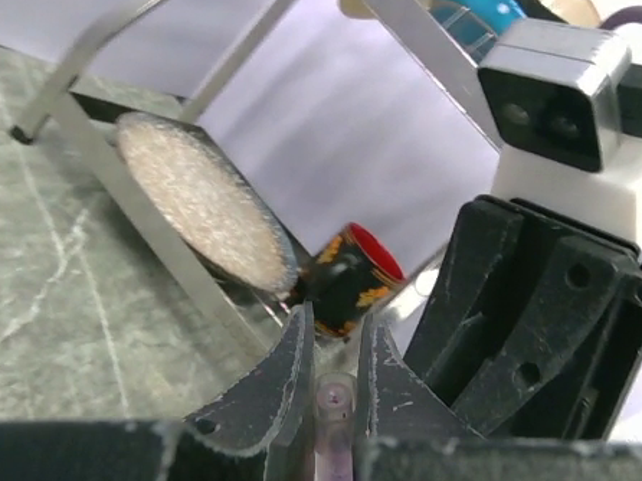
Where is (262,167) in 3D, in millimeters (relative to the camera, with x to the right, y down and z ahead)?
(-94, -119, 948)

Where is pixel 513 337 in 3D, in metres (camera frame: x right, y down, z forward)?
(0.059, 0.030, 0.167)

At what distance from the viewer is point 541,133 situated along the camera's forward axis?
0.593 ft

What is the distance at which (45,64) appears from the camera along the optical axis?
73.7 centimetres

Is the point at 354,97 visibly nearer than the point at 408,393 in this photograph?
No

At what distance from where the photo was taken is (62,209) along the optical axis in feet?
1.871

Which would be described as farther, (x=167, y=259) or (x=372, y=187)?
(x=372, y=187)

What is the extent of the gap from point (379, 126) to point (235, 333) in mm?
453

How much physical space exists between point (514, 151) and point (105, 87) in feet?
2.443

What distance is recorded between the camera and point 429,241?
2.763 ft

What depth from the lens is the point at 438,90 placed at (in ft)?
2.692

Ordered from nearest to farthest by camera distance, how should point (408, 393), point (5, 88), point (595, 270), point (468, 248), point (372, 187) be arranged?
point (408, 393)
point (595, 270)
point (468, 248)
point (5, 88)
point (372, 187)

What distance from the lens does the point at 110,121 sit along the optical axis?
0.659 meters

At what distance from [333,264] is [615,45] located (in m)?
0.520

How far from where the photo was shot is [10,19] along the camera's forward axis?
0.706 metres

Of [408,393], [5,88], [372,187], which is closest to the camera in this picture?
[408,393]

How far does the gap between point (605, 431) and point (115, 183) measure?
48.9 centimetres

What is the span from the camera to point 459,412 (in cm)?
16.5

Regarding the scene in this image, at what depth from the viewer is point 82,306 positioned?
502mm

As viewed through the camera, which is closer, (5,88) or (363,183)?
(5,88)

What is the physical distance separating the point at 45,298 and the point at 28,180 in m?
0.146

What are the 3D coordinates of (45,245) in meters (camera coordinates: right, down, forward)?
(-0.243, 0.005, 0.520)

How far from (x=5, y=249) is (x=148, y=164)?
0.641 ft
